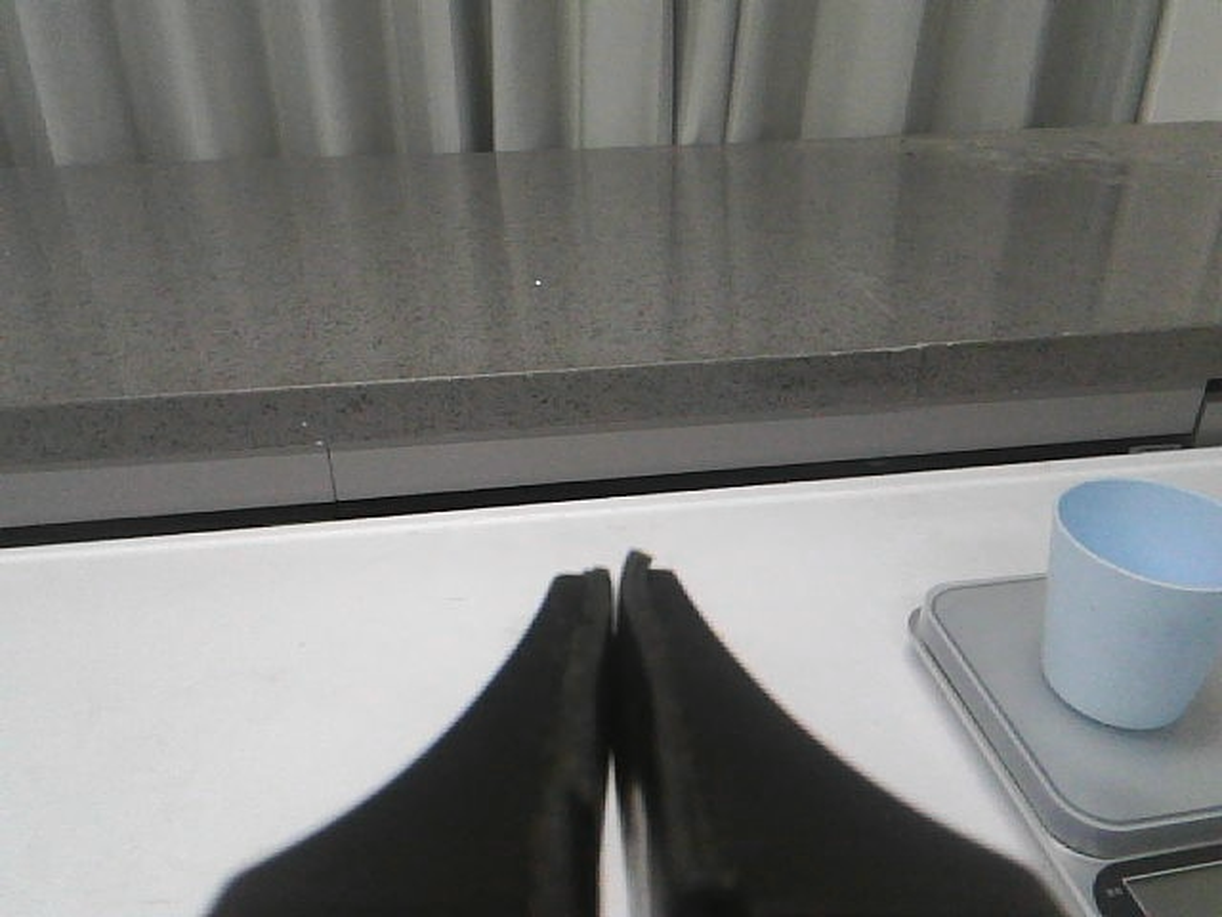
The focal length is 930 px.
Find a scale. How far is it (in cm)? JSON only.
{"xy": [1121, 803], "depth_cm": 35.6}
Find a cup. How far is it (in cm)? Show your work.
Pixel: (1135, 554)
Edges: (1132, 480), (1132, 728)
Span in pixels = 728 - 480 = 248 px
Real span ~ 10.1 cm
Distance = focal length * real span / span in pixels = 930 * 10.1 / 248 = 37.9 cm
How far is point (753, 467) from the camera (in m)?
0.629
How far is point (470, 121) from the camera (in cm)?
108.6
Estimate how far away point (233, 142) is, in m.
1.068
